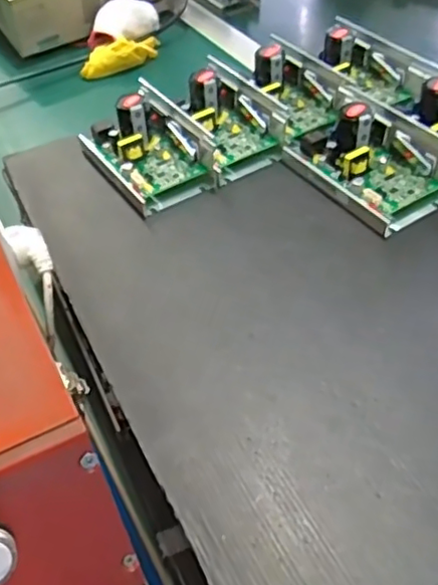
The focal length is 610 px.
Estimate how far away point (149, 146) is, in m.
0.527
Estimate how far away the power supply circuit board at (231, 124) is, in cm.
57.2
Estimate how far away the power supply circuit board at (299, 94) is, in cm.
58.2
